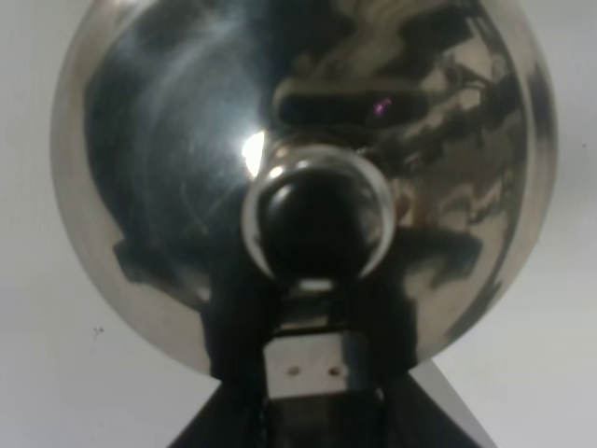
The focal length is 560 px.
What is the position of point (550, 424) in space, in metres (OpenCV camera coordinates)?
(0.123, 0.099, 0.283)

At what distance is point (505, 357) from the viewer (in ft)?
0.916

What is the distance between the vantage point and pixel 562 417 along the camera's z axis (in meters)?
0.275

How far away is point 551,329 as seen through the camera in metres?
0.250

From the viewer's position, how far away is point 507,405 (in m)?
0.298

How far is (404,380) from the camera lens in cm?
10.2

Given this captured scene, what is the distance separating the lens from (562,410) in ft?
0.896

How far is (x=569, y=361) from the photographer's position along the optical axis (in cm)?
25.3

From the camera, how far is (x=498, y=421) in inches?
12.19

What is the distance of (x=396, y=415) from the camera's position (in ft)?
0.300
